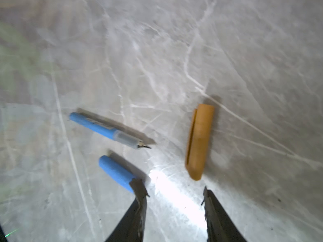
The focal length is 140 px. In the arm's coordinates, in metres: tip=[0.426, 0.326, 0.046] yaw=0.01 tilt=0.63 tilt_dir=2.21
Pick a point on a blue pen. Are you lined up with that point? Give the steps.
Blue pen: at (105, 128)
Spot straight below the gripper: (187, 179)
Offset right in the picture ~ -0.091 m
Offset up in the picture ~ 0.043 m
Picture right, in the arm's axes = (cos(yaw), sin(yaw)) = (cos(0.01), sin(0.01)) = (1.000, 0.010)
Picture up, in the arm's axes = (-sin(yaw), cos(yaw)) = (-0.010, 1.000)
Move = offset right * picture right + offset up * picture up = -0.091 * (1.000, 0.010) + 0.043 * (-0.010, 1.000) = (-0.091, 0.042) m
New position = tip + move = (0.426, 0.326) + (-0.091, 0.042) = (0.335, 0.368) m
Distance to move = sqrt((-0.091)**2 + 0.042**2) = 0.100 m
Lined up (within 0.02 m)? 0.100 >= 0.02, so no
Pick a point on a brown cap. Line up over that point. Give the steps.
Brown cap: at (200, 143)
Spot straight below the gripper: (187, 179)
Offset right in the picture ~ 0.014 m
Offset up in the picture ~ 0.033 m
Picture right, in the arm's axes = (cos(yaw), sin(yaw)) = (cos(0.01), sin(0.01)) = (1.000, 0.010)
Picture up, in the arm's axes = (-sin(yaw), cos(yaw)) = (-0.010, 1.000)
Move = offset right * picture right + offset up * picture up = 0.014 * (1.000, 0.010) + 0.033 * (-0.010, 1.000) = (0.014, 0.033) m
New position = tip + move = (0.426, 0.326) + (0.014, 0.033) = (0.440, 0.359) m
Distance to move = sqrt(0.014**2 + 0.033**2) = 0.036 m
Lined up before moving (within 0.02 m)? 0.036 >= 0.02, so no
